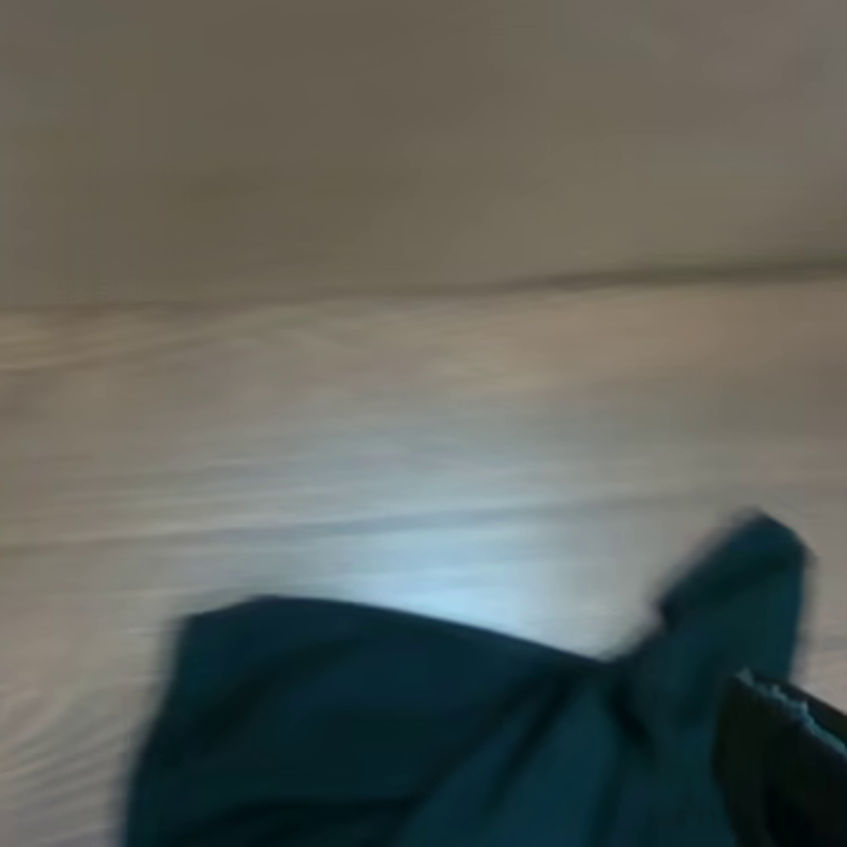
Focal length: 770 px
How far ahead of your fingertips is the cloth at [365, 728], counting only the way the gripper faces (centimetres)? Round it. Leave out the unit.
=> 24
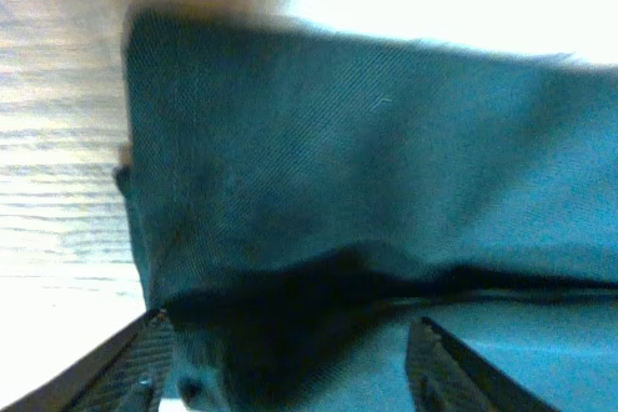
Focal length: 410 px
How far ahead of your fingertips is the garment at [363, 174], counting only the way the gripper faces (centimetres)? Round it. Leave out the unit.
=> 4
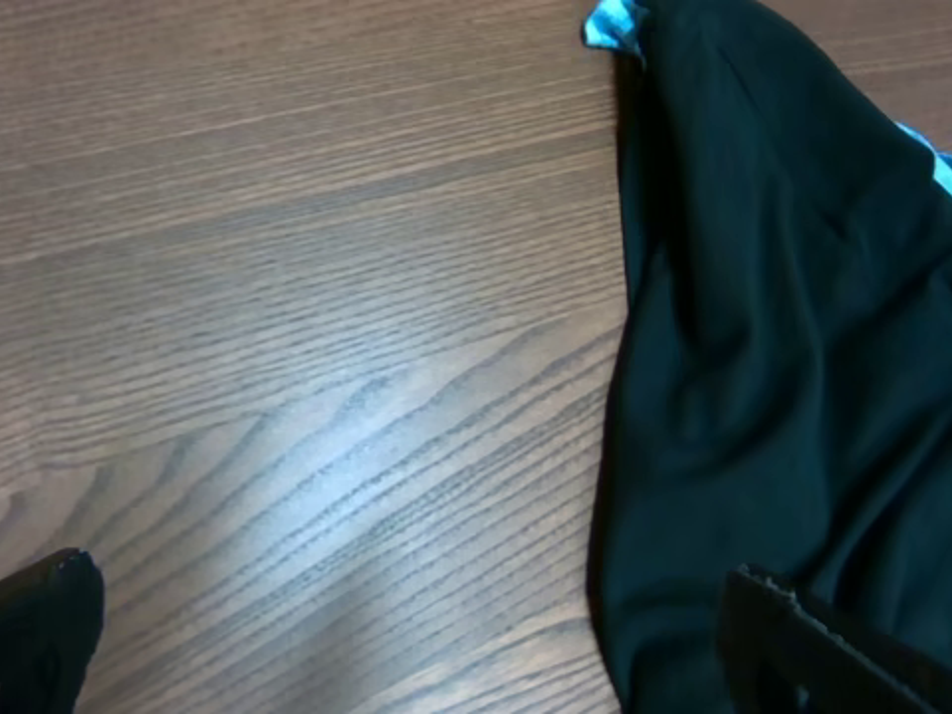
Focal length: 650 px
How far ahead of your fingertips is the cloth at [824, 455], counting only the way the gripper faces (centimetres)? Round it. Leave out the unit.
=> 20
